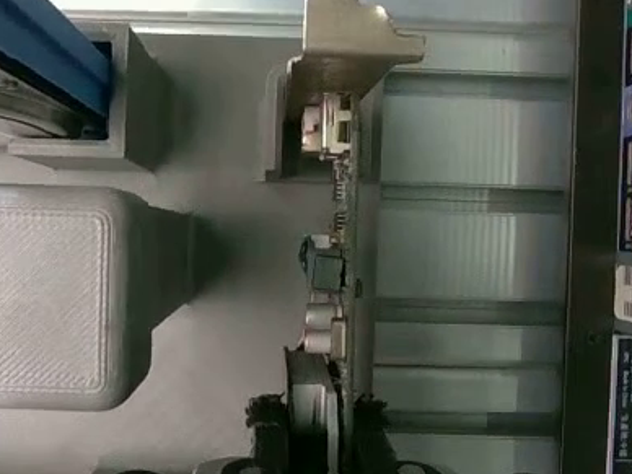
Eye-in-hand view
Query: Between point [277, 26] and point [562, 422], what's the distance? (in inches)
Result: 6.5 in
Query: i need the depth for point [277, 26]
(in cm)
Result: 22.4 cm
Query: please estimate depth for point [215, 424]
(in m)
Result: 0.218 m
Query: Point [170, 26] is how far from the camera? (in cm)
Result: 22.2 cm
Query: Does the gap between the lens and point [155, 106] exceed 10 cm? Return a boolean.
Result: true
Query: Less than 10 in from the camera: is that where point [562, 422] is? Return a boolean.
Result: true
